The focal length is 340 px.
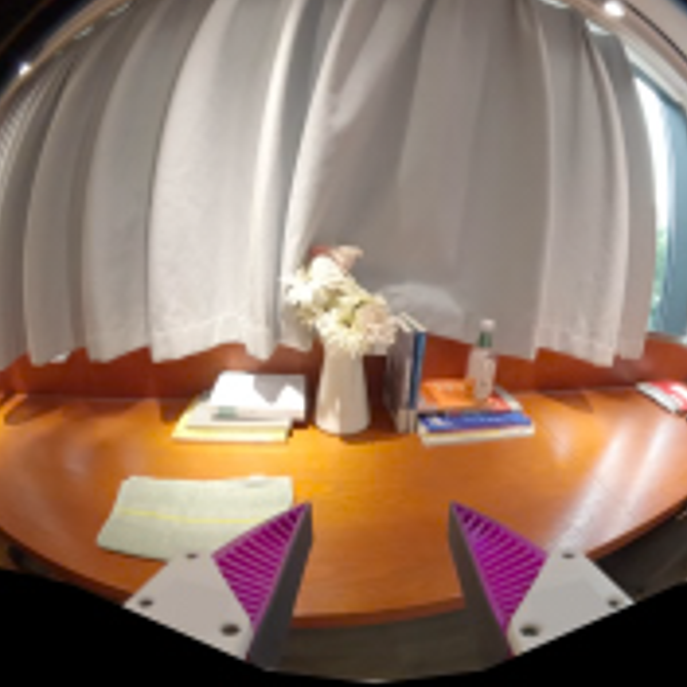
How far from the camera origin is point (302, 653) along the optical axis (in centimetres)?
74.7

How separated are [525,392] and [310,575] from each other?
859 millimetres

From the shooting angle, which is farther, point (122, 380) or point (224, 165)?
point (122, 380)

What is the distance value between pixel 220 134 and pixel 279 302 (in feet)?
1.435

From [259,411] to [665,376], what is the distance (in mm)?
1660

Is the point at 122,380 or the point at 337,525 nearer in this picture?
the point at 337,525

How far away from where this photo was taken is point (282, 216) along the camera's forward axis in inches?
26.03

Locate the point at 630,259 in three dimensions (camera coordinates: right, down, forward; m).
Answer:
(0.896, -0.298, 0.770)

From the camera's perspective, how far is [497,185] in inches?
28.85

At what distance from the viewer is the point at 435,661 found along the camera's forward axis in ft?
2.274

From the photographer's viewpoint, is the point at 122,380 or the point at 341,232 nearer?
the point at 341,232

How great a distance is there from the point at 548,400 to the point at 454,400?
1.218 ft

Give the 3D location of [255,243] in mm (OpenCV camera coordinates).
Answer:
(-175, -197, 640)

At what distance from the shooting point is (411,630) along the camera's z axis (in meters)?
0.833

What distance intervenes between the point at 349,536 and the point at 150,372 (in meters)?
0.721

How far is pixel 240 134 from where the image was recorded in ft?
2.245

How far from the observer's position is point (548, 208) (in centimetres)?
66.0

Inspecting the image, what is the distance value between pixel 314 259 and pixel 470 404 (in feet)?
1.640

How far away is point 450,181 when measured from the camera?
2.516 ft

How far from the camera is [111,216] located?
2.060 feet

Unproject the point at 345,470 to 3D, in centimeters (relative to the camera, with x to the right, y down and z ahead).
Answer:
(0.1, 24.4, 63.0)

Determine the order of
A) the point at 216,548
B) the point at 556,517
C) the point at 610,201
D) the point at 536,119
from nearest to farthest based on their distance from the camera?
the point at 216,548 < the point at 556,517 < the point at 536,119 < the point at 610,201

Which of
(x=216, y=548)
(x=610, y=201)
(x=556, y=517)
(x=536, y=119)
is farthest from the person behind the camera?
(x=610, y=201)
